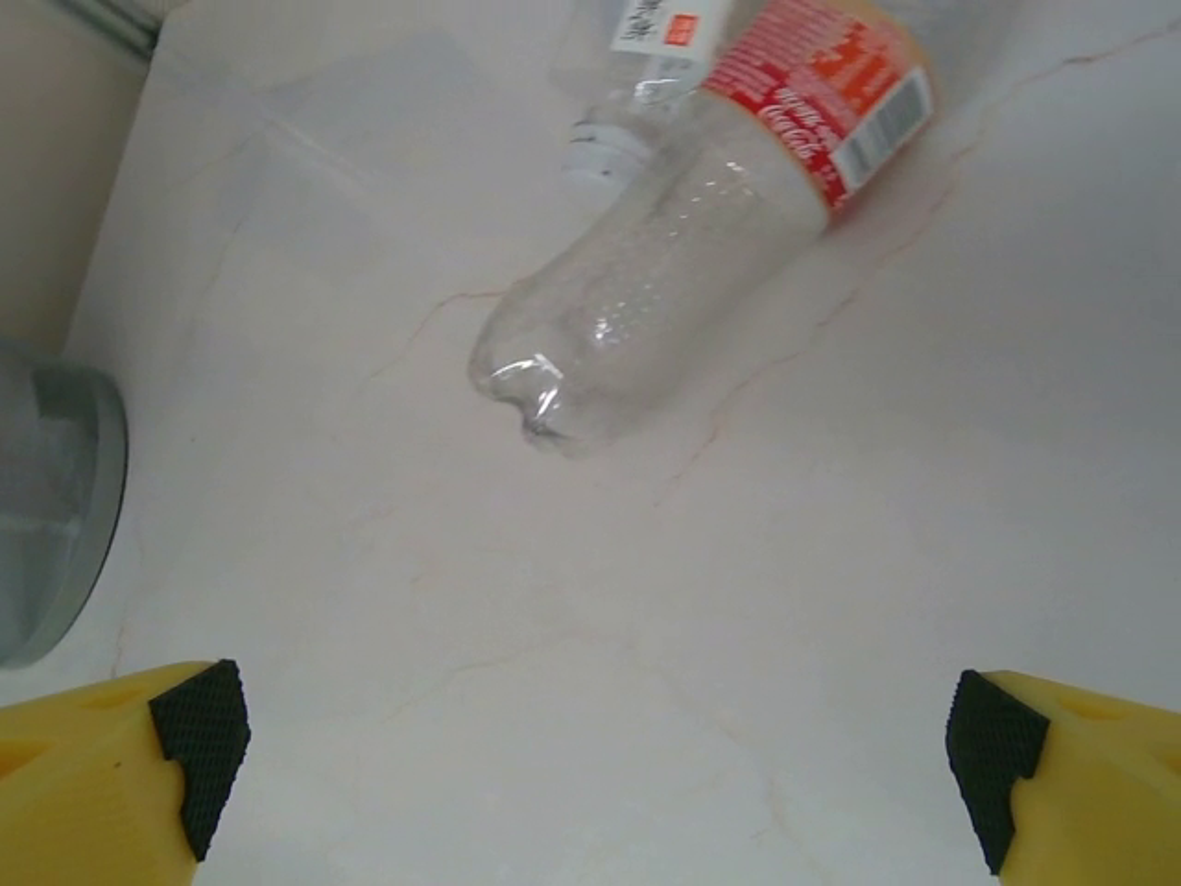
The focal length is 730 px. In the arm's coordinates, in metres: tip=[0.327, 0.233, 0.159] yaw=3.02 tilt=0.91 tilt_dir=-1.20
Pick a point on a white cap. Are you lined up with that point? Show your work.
White cap: pixel (609, 155)
Spot straight below the gripper: (845, 685)
Error right in the image ≈ -0.055 m
Error up in the image ≈ 0.178 m
Image right, in the arm's axes = (cos(yaw), sin(yaw)) = (cos(3.02), sin(3.02)) = (-0.993, 0.121)
Image up, in the arm's axes = (-sin(yaw), cos(yaw)) = (-0.121, -0.993)
Move = error right × image right + error up × image up = -0.055 × (-0.993, 0.121) + 0.178 × (-0.121, -0.993) = (0.033, -0.183) m
New position = tip + move = (0.327, 0.233) + (0.033, -0.183) = (0.360, 0.050) m
Length of the move = √(0.033² + (-0.183)²) = 0.186 m
Lined up (within 0.02 m)? 0.186 ≥ 0.02, so no
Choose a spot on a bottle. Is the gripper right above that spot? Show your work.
Bottle: pixel (822, 91)
Spot straight below the gripper: (845, 685)
Error right in the image ≈ 0.021 m, ignoring height (the point only appears left of the landing spot because of the viewpoint)
Error up in the image ≈ 0.159 m
Image right, in the arm's axes = (cos(yaw), sin(yaw)) = (cos(3.02), sin(3.02)) = (-0.993, 0.121)
Image up, in the arm's axes = (-sin(yaw), cos(yaw)) = (-0.121, -0.993)
Move = error right × image right + error up × image up = 0.021 × (-0.993, 0.121) + 0.159 × (-0.121, -0.993) = (-0.040, -0.155) m
New position = tip + move = (0.327, 0.233) + (-0.040, -0.155) = (0.287, 0.078) m
Length of the move = √((-0.040)² + (-0.155)²) = 0.160 m
Lined up (within 0.02 m)? 0.160 ≥ 0.02, so no
